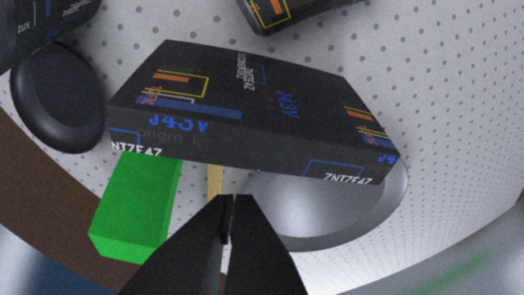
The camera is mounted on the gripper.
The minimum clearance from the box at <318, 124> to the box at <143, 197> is 5.9 centimeters.
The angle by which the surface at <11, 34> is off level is 46°.
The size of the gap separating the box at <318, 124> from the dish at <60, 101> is 5.7 centimeters.
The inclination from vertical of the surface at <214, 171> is 90°.
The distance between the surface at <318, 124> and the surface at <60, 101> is 26.4 centimeters.
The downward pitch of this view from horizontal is 50°.
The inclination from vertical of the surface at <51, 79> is 90°.
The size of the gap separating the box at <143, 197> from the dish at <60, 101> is 3.0 centimeters.
